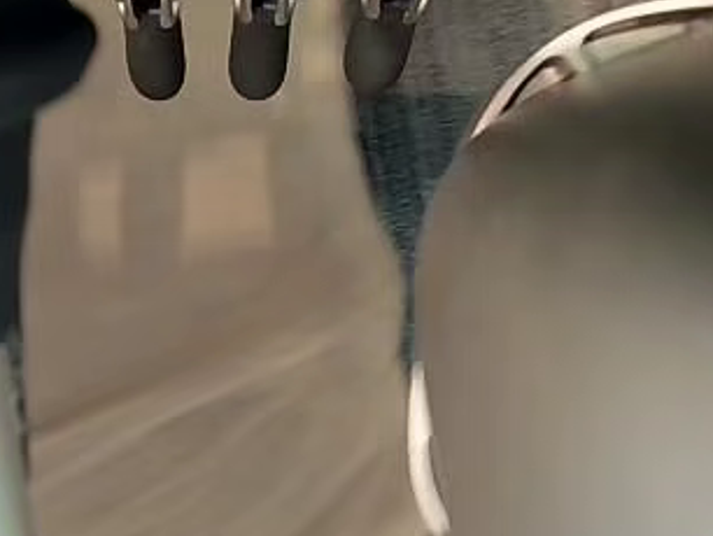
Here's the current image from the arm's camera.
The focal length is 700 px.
Quick one: depth of the spot at pixel (581, 208)? Answer in meters. Round it.
=> 0.10 m.
For this photo, is the spot at pixel (488, 369) or the spot at pixel (1, 297) closer to the camera?
=> The spot at pixel (1, 297).
How far is the spot at pixel (669, 145) from where the picture was taken? Answer in meters. Round it.
=> 0.10 m.
